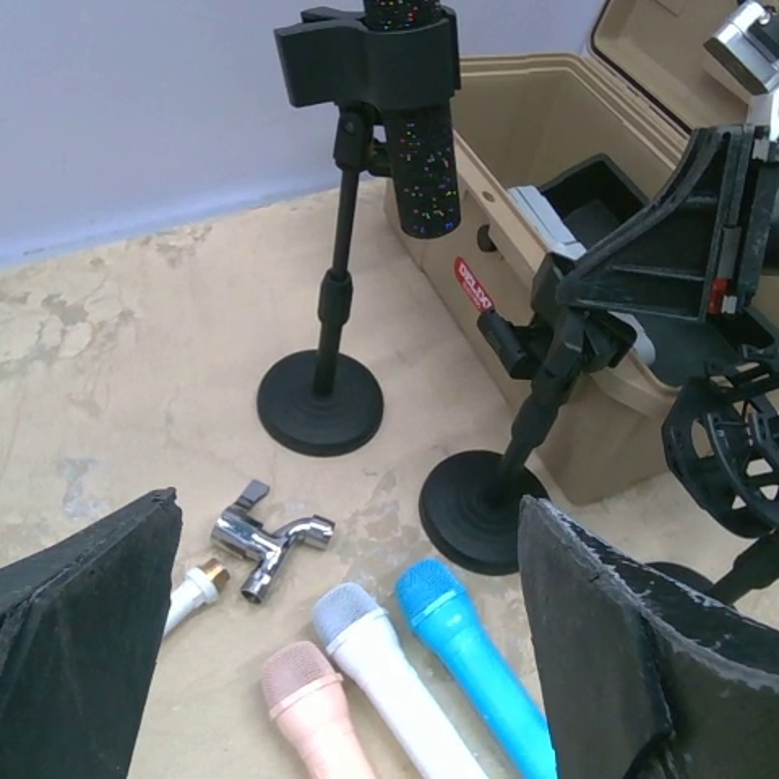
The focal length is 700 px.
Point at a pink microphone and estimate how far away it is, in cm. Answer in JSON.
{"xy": [302, 682], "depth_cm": 41.9}
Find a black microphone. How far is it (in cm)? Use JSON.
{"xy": [421, 125], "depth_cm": 38.3}
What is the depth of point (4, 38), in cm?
54.6
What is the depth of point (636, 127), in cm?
68.5
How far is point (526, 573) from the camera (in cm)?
13.7
